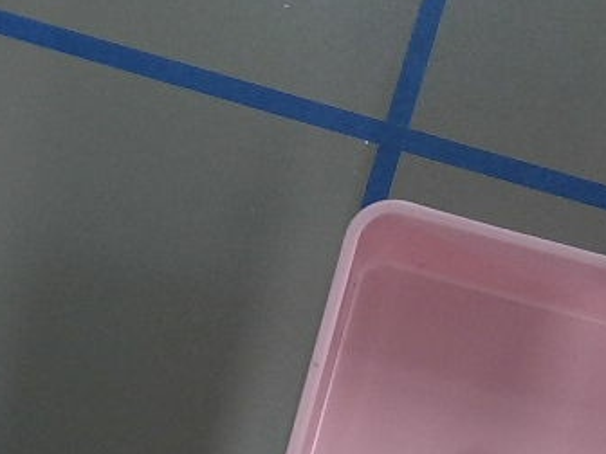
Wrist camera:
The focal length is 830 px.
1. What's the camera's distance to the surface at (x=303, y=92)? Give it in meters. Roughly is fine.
Maybe 0.36 meters.
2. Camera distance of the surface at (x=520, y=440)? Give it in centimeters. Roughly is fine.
34 centimeters.
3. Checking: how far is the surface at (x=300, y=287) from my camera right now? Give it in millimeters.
It's about 353 millimeters away.
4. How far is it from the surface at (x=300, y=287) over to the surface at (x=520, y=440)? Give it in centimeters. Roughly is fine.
Estimated: 11 centimeters.
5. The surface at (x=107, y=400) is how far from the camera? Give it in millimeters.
Its depth is about 349 millimeters.
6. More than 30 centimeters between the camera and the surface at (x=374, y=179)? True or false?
true
